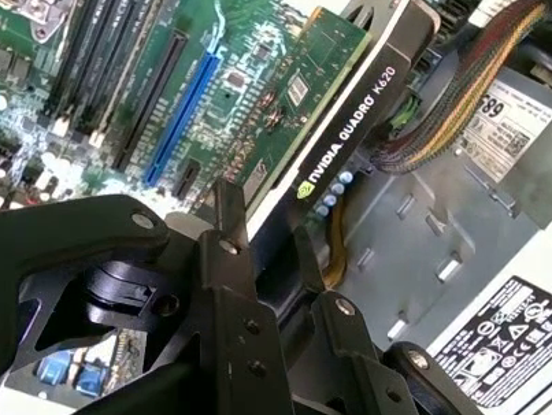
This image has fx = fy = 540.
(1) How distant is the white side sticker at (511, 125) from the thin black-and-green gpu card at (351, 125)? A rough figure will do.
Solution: 16 cm
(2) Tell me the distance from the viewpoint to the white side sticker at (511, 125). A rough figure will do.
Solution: 26 cm
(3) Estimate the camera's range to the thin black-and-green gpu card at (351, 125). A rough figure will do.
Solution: 13 cm
